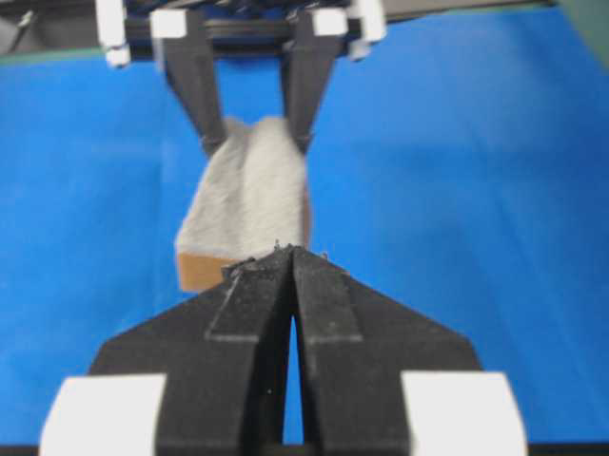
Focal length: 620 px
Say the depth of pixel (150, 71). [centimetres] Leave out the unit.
68.0
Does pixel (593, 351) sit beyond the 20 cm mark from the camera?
yes
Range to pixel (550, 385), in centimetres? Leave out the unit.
38.4
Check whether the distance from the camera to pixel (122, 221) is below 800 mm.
yes
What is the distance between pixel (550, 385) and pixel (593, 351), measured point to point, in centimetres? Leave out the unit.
4.1
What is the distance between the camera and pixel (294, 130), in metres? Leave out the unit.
0.334
